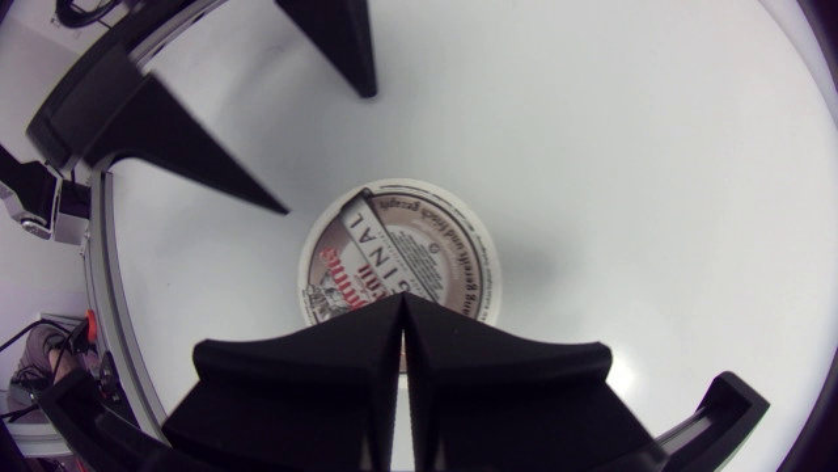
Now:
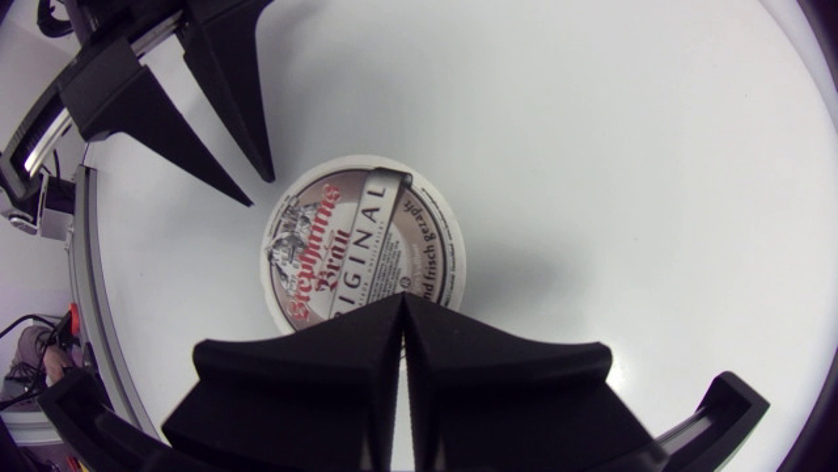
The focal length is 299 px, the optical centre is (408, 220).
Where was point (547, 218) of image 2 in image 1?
[558, 228]
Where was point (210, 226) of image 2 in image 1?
[236, 234]
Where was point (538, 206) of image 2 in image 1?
[550, 218]
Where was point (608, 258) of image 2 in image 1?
[611, 264]
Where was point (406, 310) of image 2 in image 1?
on the gripper
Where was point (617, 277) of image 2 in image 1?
[620, 280]
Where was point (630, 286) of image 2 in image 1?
[631, 289]
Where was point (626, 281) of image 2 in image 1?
[628, 284]
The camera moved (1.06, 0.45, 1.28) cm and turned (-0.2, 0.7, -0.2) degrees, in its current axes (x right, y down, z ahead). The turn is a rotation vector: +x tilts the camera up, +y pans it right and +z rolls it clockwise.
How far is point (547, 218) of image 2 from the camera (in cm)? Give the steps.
Same point in image 1: (558, 228)
Lens distortion: too large to triangulate
Depth: about 11.7 cm
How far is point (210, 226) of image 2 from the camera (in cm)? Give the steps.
Same point in image 1: (236, 234)
Lens distortion: too large to triangulate
Depth: about 16.1 cm
